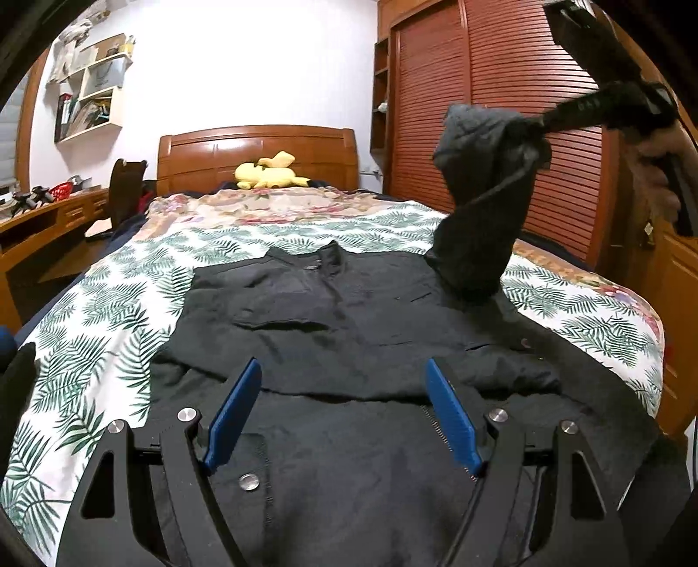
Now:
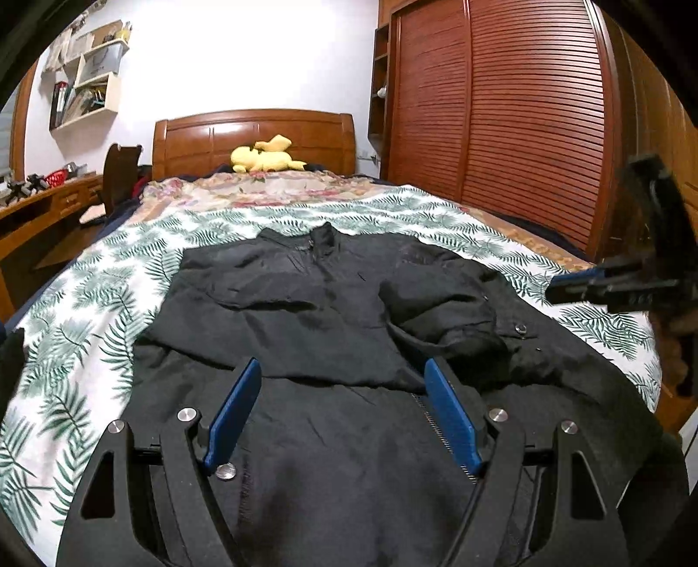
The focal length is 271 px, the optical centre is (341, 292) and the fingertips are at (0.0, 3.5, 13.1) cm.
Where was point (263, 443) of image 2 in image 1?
[281, 456]
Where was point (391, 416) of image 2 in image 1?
[402, 428]
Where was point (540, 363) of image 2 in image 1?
[541, 372]
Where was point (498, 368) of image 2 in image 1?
[501, 378]
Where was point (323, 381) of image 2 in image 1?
[337, 397]
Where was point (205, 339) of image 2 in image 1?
[221, 358]
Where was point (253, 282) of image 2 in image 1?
[265, 302]
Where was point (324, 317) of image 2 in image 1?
[336, 337]
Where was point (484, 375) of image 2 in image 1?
[487, 385]
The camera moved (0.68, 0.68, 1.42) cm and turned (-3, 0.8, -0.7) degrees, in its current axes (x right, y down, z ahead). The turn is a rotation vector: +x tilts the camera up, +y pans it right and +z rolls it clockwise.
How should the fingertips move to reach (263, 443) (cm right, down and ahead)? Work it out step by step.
Same point in image 1: (281, 456)
Lens distortion: too large to triangulate
Estimated depth ~ 15.3 cm
Right of the camera ~ -5.2 cm
Down from the camera ~ 9.9 cm
Offset = (right, down, depth) - fingertips = (-5.2, 9.9, 15.3) - (0.0, 3.5, 13.1) = (-5.2, 6.4, 2.2) cm
Between the fingers? no
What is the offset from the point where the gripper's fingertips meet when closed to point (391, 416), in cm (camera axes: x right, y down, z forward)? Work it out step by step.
Same point in image 1: (402, 428)
Lens distortion: too large to triangulate
Estimated depth ~ 17.9 cm
Right of the camera ~ 3.6 cm
Down from the camera ~ 8.9 cm
Offset = (right, down, depth) - fingertips = (3.6, 8.9, 17.9) - (0.0, 3.5, 13.1) = (3.6, 5.4, 4.8) cm
Between the fingers? no
